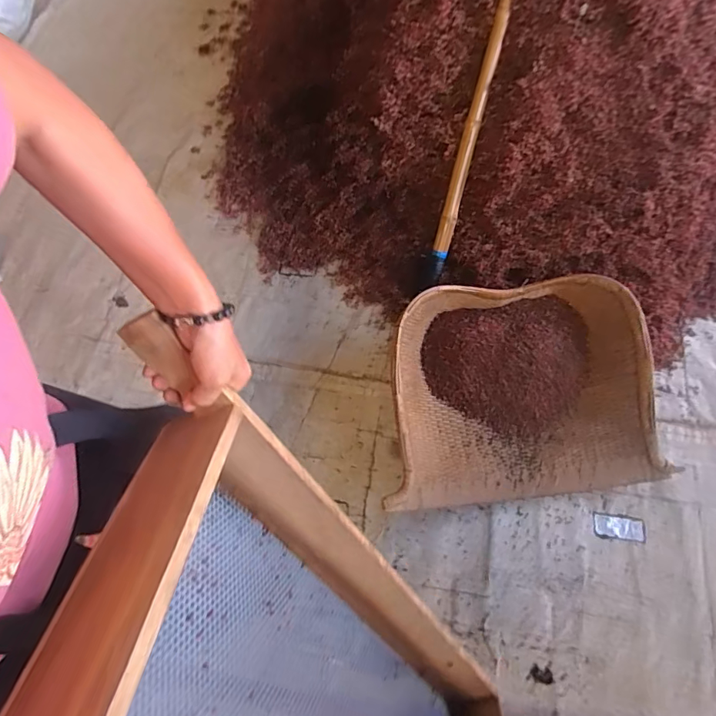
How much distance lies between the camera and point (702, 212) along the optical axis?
1207mm

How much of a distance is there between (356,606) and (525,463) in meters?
0.651

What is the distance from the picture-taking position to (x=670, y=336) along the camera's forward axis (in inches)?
49.93

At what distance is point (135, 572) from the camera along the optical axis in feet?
1.131

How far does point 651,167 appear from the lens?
45.00 inches

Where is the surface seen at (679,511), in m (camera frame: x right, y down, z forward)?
(0.785, 0.375, 1.126)

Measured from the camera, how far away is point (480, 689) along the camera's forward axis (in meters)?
0.839

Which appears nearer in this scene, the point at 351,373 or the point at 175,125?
the point at 351,373

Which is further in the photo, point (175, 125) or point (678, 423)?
point (175, 125)

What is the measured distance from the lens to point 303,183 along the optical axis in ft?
4.715

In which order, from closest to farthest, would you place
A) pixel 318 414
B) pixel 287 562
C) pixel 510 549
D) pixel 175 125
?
pixel 287 562 < pixel 510 549 < pixel 318 414 < pixel 175 125

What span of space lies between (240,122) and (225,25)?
0.595m

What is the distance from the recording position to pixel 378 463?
1220mm

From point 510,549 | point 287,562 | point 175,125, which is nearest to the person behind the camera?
point 287,562

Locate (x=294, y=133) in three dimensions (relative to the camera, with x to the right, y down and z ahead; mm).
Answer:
(-198, -699, 1436)

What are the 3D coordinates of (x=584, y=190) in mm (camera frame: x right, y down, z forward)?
(594, -439, 1208)

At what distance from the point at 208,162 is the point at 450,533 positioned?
1406 mm

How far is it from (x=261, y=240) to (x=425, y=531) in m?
1.002

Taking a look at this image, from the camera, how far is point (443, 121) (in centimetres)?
120.1

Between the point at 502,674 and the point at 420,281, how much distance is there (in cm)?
99.7

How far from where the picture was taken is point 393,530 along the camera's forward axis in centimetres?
114.8

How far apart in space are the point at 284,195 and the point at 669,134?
3.458 ft

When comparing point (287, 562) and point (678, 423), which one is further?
point (678, 423)
